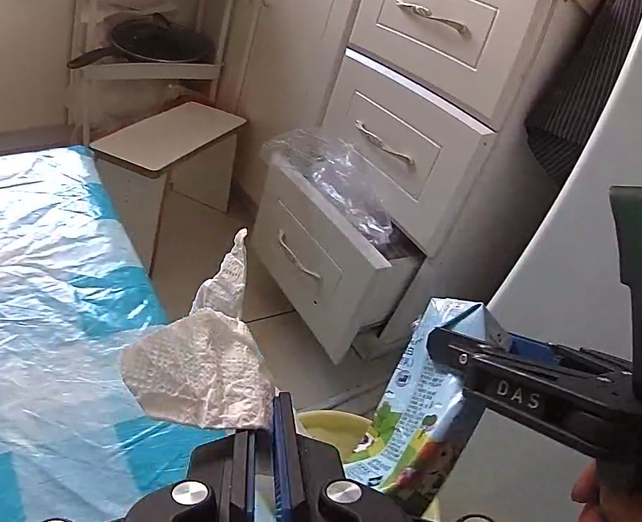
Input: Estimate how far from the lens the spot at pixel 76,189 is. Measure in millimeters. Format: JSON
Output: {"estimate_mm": 322}
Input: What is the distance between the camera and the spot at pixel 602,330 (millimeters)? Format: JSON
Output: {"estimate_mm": 330}
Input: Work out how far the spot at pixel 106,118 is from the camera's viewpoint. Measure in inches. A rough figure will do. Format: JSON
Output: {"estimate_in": 38}
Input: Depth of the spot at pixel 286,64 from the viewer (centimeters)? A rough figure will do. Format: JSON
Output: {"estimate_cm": 87}
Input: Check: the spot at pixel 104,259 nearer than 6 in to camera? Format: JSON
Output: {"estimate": false}
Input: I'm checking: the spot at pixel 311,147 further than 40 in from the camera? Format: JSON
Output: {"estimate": false}
